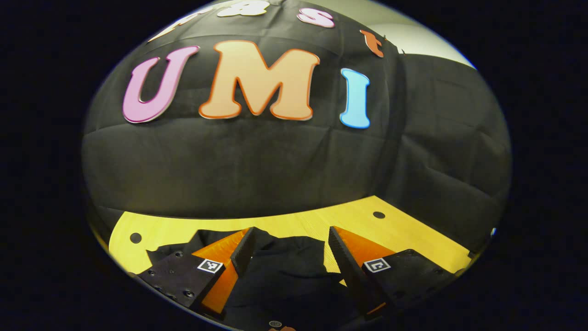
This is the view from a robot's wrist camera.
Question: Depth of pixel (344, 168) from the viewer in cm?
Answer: 56.6 cm

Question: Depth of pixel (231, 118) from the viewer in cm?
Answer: 36.6 cm

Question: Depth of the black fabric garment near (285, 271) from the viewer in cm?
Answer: 21.7 cm

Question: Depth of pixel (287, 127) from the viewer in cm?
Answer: 44.6 cm

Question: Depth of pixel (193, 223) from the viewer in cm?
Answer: 34.2 cm

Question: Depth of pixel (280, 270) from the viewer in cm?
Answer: 21.8 cm

